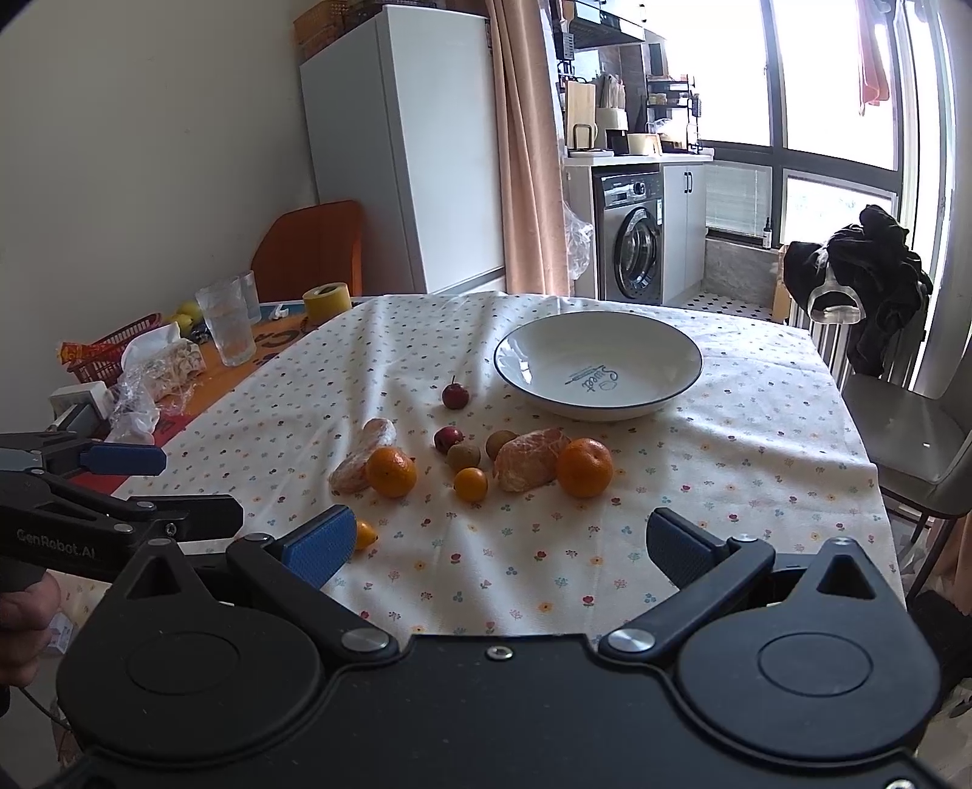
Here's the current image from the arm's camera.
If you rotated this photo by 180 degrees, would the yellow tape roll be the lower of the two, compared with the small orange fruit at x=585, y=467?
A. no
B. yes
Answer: B
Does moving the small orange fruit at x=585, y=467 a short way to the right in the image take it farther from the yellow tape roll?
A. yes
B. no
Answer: A
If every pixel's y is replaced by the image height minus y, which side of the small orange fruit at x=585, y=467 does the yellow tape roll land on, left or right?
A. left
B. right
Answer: A
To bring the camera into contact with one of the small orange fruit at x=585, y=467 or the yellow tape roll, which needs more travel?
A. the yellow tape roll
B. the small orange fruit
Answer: A
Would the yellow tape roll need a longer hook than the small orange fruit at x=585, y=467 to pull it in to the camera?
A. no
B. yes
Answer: B
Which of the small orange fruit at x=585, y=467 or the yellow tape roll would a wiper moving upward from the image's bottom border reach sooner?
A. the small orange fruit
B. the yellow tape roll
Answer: A
